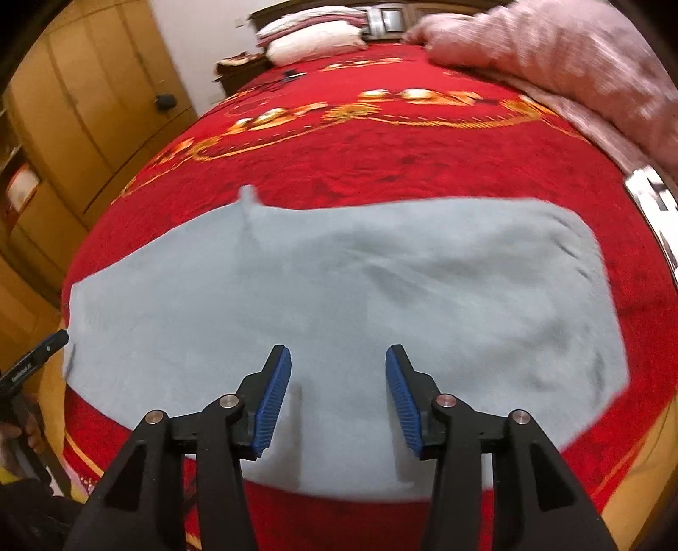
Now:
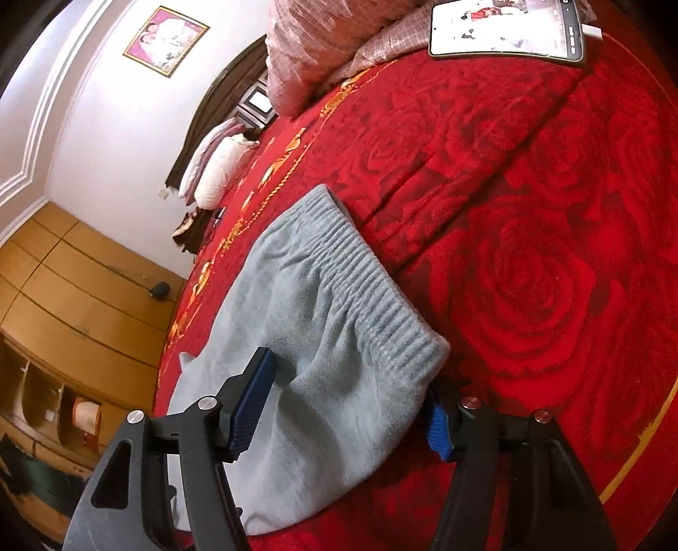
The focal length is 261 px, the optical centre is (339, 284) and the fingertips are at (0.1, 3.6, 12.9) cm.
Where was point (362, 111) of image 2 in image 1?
[566, 159]
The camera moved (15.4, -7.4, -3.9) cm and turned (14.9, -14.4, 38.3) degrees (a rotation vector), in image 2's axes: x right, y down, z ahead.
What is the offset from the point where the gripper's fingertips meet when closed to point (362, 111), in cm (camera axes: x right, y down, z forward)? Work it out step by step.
In image 1: (566, 159)
Lens distortion: too large to triangulate
Depth by eye ≈ 22.9 cm
Right of the camera ≈ 2.4 cm
Down from the camera ≈ -18.1 cm
Offset = (right, down, depth) - fingertips = (2.4, -18.1, 22.9) - (0.1, 3.6, 12.9) = (2.3, -21.7, 10.0) cm
Between the fingers? no
